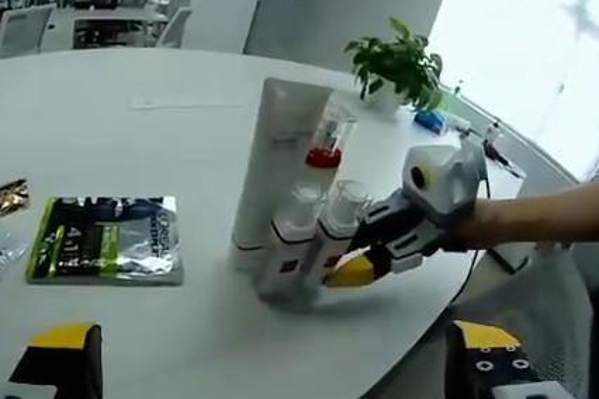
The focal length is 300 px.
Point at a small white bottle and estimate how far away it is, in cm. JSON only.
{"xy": [293, 225], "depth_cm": 22.2}
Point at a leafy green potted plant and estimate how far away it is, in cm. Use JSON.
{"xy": [397, 73], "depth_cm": 91.9}
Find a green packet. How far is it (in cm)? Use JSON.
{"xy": [106, 239], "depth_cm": 26.5}
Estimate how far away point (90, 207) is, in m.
0.292
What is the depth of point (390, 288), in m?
0.325
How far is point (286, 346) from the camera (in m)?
0.237
